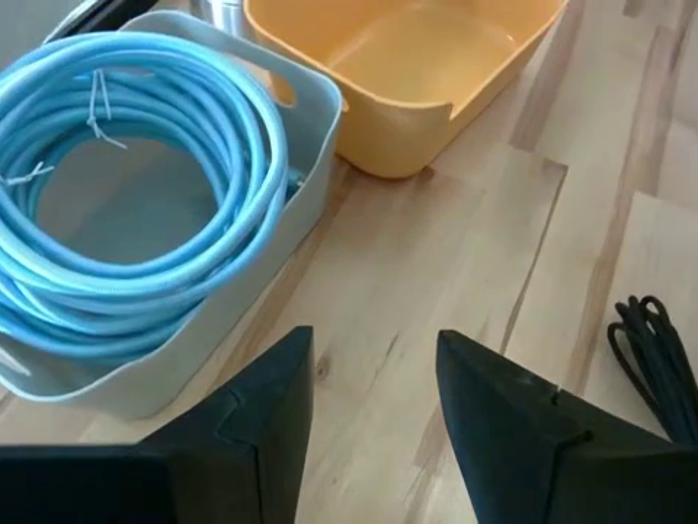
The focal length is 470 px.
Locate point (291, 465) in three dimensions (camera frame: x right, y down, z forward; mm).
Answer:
(-10, 35, 81)

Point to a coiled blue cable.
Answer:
(83,205)

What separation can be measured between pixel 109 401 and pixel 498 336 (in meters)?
0.20

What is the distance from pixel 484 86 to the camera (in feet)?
0.93

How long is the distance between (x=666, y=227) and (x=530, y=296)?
0.348ft

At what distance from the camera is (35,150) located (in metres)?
0.23

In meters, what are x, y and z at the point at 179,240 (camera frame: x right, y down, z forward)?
(-0.104, -0.013, 0.286)

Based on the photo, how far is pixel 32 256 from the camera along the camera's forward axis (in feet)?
0.60

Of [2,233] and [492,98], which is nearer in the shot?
[2,233]

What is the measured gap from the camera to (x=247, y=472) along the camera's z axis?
0.183 feet

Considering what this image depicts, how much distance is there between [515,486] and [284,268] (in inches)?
8.73

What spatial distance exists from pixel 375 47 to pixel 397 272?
196 millimetres

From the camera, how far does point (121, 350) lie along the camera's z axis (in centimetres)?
21.8

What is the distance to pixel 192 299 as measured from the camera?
0.665 feet

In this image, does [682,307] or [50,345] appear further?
[682,307]

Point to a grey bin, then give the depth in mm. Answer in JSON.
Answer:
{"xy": [207, 323], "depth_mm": 221}

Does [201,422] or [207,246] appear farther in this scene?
[207,246]

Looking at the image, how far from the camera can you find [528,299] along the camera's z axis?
0.27 meters

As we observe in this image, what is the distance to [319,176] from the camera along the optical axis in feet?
0.82
